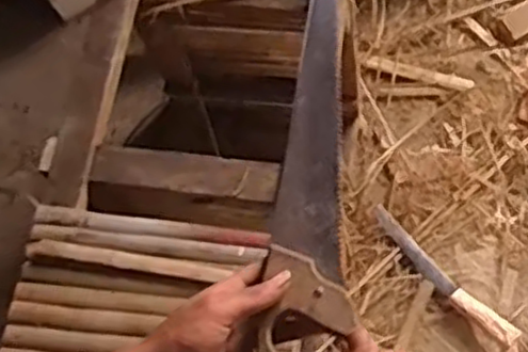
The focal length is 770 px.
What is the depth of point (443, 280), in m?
1.539
